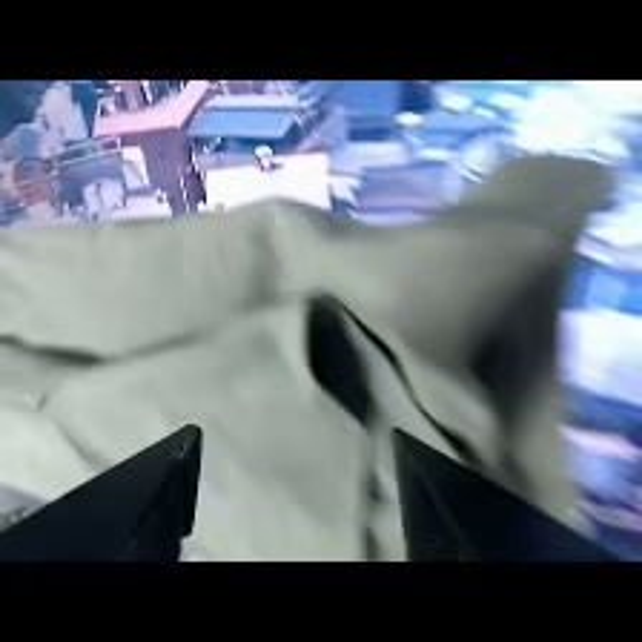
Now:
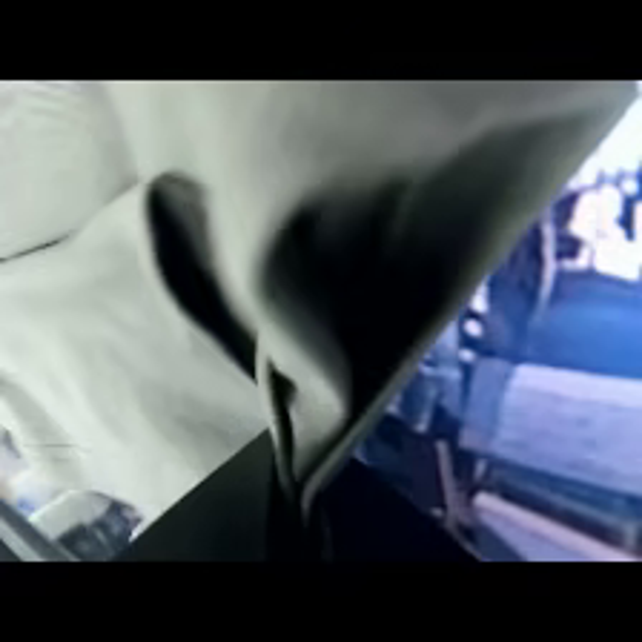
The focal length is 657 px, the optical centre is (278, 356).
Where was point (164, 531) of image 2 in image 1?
on the gripper
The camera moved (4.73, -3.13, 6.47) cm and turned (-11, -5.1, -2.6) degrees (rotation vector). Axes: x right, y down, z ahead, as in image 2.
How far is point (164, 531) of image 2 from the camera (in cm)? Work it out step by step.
Same point in image 1: it moves with the camera, so can't triangulate
Depth by eye ≈ 10.8 cm
